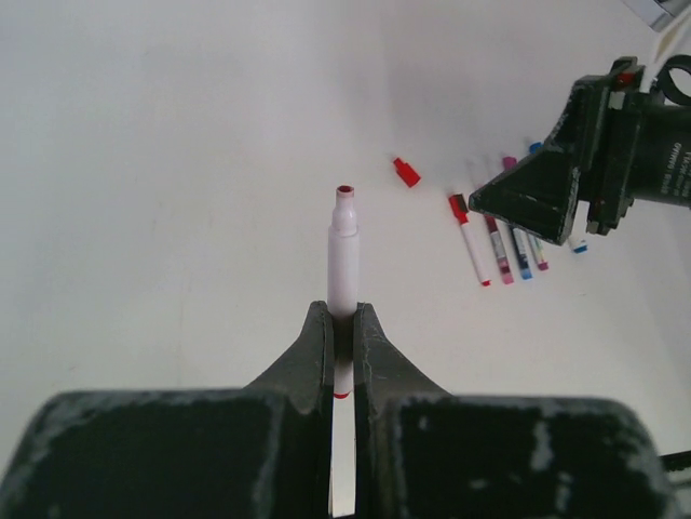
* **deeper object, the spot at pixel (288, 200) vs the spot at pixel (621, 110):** The spot at pixel (288, 200).
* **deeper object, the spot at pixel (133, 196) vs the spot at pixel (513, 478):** The spot at pixel (133, 196).
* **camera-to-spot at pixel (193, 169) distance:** 40.1 centimeters.
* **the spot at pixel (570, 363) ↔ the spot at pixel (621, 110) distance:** 30.6 centimeters.
